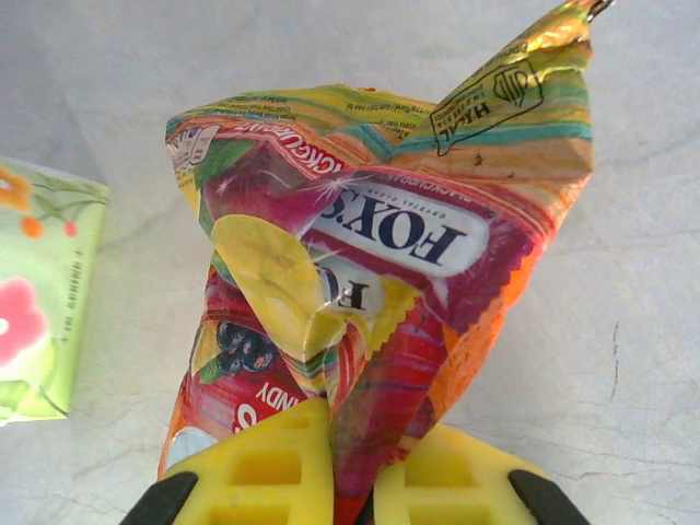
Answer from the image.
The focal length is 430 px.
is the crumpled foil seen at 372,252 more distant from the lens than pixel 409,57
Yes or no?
No
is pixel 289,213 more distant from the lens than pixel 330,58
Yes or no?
No
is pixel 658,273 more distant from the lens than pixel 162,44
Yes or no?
No
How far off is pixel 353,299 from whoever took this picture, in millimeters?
64
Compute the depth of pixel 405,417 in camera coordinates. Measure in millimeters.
61
